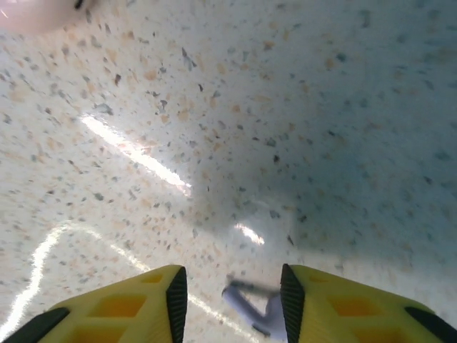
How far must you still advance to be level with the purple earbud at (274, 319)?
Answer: Approximately 9 mm.
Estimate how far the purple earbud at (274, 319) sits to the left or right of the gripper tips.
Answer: Right by 17 mm.
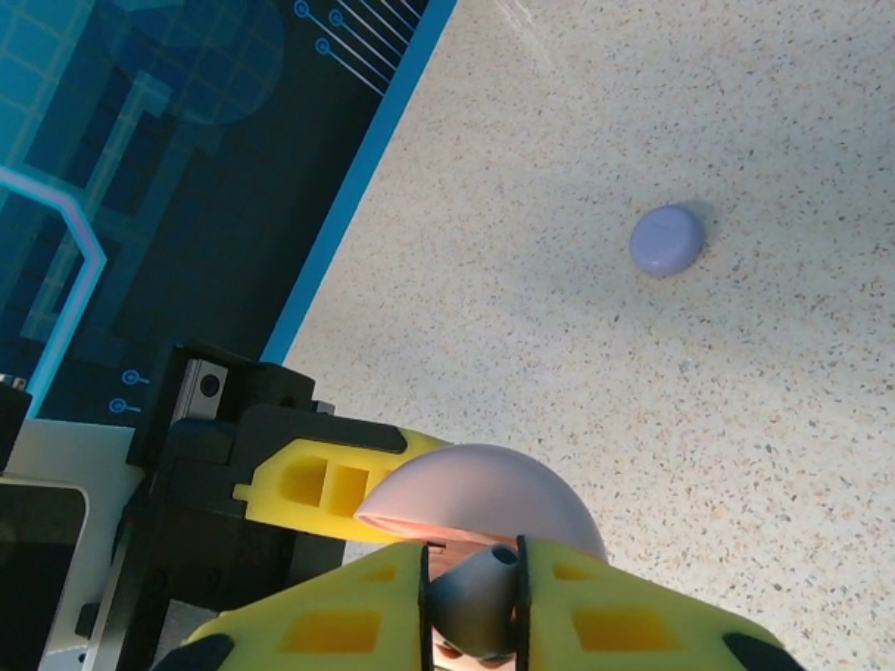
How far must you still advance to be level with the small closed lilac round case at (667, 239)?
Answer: Approximately 316 mm.
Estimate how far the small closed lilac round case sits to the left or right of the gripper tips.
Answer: Right by 133 mm.
